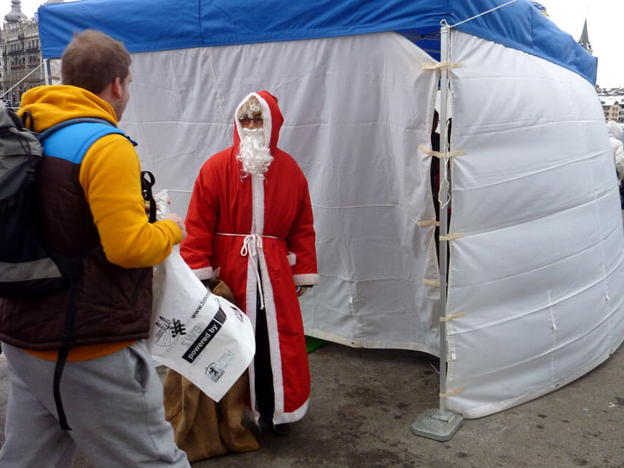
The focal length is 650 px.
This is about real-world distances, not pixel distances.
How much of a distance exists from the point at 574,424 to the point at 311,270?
5.70ft

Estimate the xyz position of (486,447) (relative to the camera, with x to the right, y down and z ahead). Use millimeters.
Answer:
(917, 1121, 3415)

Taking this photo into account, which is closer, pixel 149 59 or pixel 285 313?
pixel 285 313

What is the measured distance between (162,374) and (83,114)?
295 centimetres

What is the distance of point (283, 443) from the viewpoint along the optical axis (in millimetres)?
3511

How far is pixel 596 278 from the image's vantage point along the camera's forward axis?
14.6 ft

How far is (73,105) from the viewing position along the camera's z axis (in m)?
1.92

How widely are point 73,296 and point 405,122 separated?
2431mm

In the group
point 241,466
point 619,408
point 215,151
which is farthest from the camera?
point 215,151

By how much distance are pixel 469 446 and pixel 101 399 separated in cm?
218

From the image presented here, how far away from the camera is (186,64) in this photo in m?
4.66

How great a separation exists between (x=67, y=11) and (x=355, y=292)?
9.71ft

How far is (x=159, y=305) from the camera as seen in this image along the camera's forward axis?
222cm

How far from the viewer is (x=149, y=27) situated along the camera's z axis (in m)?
4.64

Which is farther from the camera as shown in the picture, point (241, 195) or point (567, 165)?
point (567, 165)

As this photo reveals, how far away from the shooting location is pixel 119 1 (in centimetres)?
464

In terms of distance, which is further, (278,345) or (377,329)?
(377,329)

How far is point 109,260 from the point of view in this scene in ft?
6.11

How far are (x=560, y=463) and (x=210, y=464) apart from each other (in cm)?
177

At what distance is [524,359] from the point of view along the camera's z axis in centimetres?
388

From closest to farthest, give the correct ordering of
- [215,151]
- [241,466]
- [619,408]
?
[241,466] < [619,408] < [215,151]

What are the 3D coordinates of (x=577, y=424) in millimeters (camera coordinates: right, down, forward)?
(1507, 1082, 3678)

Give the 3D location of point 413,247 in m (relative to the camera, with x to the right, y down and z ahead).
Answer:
(0.64, 0.08, 4.11)
